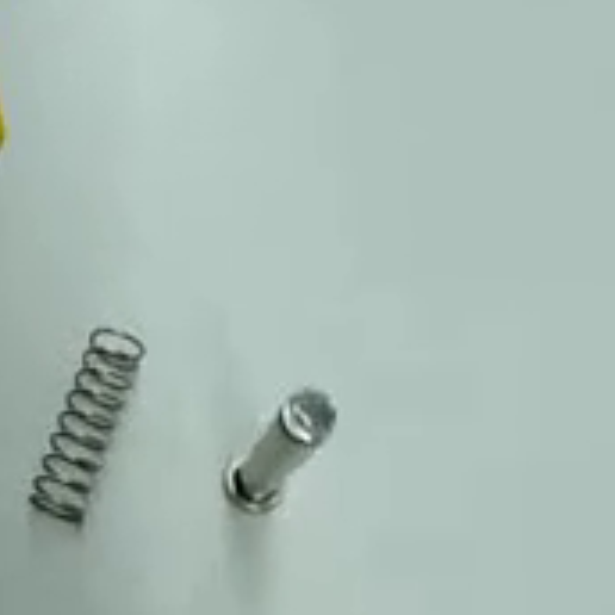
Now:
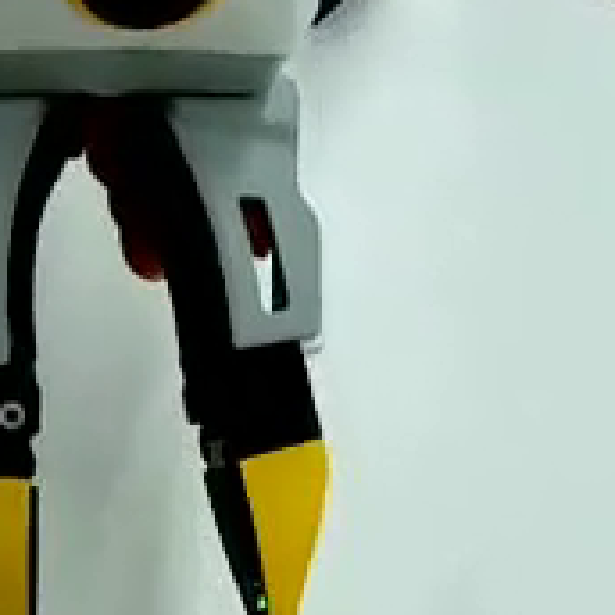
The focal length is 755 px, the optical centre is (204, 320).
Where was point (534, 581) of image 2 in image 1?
[335, 253]
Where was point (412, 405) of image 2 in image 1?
[138, 95]
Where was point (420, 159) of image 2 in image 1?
out of view
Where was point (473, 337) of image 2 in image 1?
[204, 15]
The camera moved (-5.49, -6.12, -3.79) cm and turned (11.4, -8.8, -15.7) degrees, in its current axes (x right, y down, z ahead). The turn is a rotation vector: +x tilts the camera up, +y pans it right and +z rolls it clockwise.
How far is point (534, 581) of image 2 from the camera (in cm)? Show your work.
In image 1: (335, 253)
Lens distortion: too large to triangulate
Depth by eye ≈ 26.6 cm
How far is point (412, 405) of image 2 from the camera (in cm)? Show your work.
In image 1: (138, 95)
Lens distortion: too large to triangulate
Depth by eye ≈ 30.6 cm
